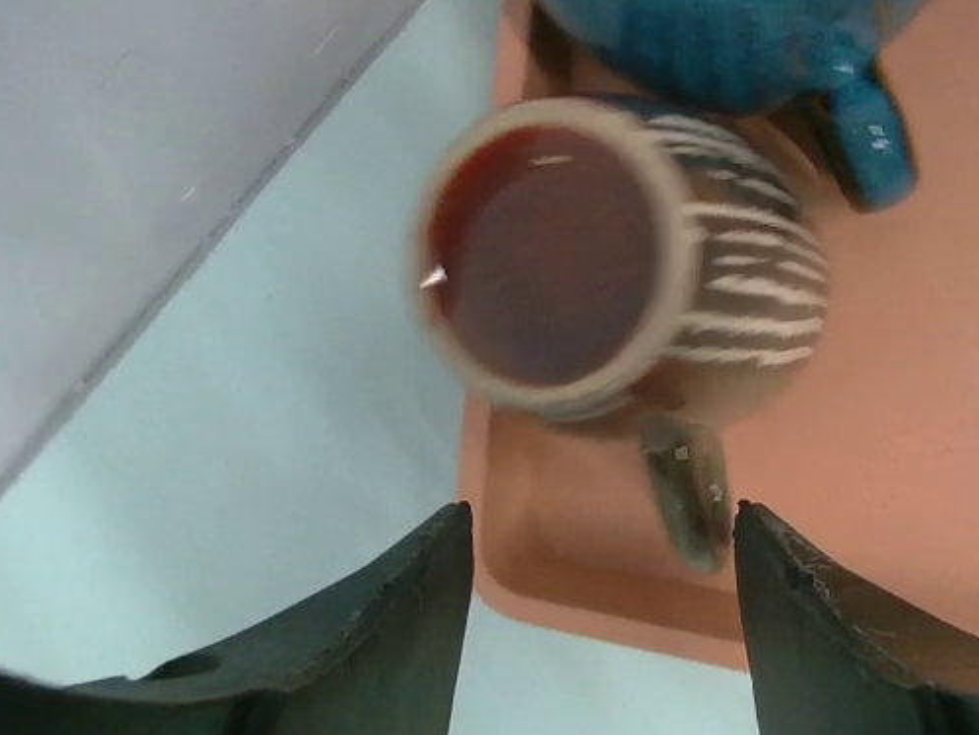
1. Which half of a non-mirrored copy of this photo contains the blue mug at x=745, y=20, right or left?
right
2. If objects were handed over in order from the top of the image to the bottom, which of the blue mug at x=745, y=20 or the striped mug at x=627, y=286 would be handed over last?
the striped mug
